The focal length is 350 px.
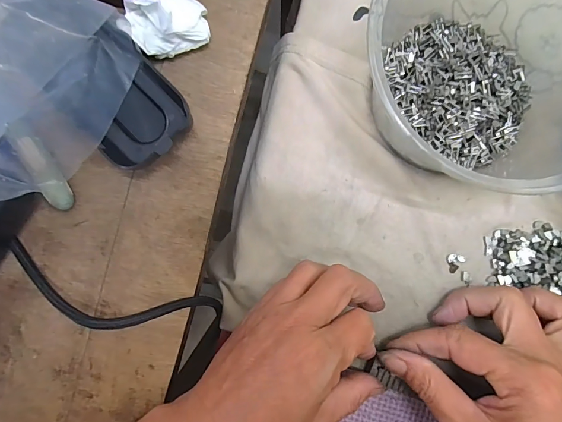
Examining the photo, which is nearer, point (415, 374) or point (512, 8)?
point (415, 374)

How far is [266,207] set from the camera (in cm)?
23.5

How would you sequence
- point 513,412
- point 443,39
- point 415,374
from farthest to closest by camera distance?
point 443,39 > point 415,374 > point 513,412

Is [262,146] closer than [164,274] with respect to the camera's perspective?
No

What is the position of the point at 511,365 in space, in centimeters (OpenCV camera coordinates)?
(11.4, 7.7, 17.5)

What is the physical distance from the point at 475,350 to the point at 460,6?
22.5 cm

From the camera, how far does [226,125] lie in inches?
8.07

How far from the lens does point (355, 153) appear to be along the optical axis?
233mm

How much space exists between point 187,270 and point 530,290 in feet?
0.68

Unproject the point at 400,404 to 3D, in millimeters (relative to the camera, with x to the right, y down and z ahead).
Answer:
(78, 127, 231)

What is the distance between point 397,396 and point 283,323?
11.1 cm

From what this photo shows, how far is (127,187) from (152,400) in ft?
0.41

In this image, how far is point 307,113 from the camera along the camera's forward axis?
238mm

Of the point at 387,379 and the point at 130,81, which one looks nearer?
the point at 130,81

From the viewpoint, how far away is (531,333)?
195 mm

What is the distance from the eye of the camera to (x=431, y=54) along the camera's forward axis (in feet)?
0.74

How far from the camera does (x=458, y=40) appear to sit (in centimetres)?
22.6

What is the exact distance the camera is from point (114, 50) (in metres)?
0.19

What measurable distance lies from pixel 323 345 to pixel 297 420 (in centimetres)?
3.6

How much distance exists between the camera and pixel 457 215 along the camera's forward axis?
229 millimetres

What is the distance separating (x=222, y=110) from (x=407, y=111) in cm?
11.8

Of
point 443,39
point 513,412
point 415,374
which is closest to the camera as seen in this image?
point 513,412

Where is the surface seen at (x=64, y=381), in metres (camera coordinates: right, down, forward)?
(-0.127, 0.100, 0.202)
